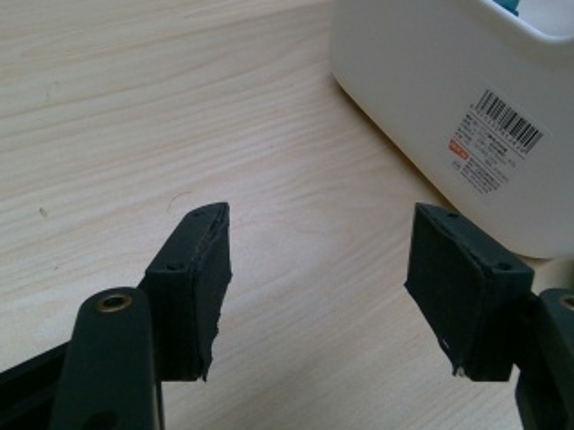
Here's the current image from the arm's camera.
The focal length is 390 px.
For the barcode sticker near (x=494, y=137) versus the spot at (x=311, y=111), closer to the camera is the barcode sticker near (x=494, y=137).
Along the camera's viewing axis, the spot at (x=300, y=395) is 5.2 inches out.
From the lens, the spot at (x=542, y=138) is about 4.8 inches away.
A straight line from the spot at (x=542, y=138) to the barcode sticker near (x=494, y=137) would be 0.7 inches long.
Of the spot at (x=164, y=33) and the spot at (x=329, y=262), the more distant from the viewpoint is the spot at (x=164, y=33).
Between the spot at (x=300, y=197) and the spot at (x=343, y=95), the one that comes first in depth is the spot at (x=300, y=197).
